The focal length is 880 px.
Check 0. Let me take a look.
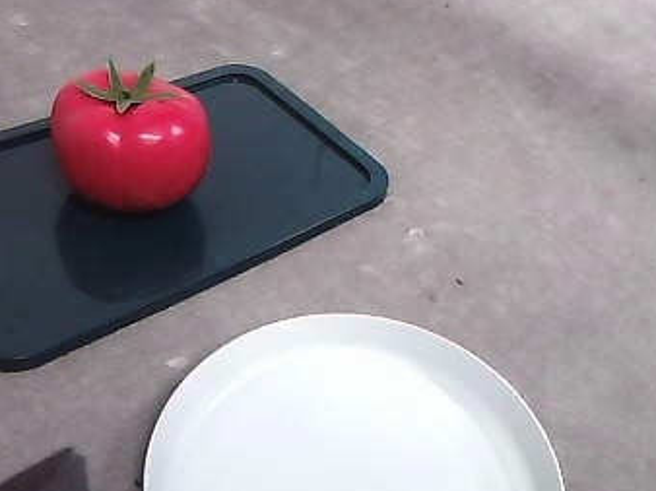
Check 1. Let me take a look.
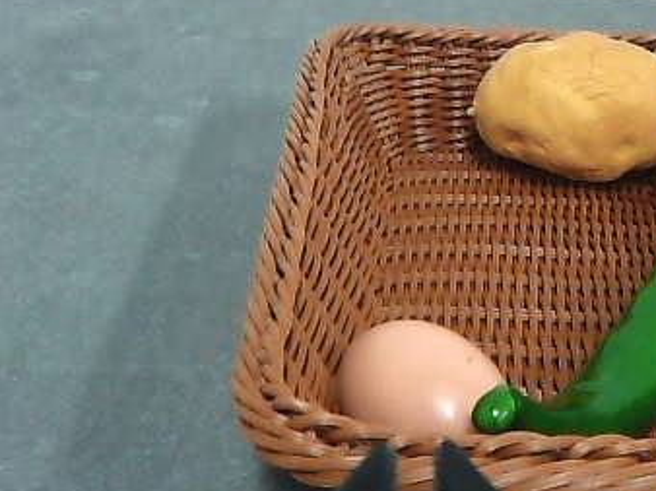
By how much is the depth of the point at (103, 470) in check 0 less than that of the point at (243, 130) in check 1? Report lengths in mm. 79
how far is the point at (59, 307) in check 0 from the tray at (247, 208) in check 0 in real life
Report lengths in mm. 128
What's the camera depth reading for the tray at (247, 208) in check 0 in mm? 536
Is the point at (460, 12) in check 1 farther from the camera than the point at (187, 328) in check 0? yes
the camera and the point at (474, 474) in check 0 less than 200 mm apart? no
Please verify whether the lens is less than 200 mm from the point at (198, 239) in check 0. no
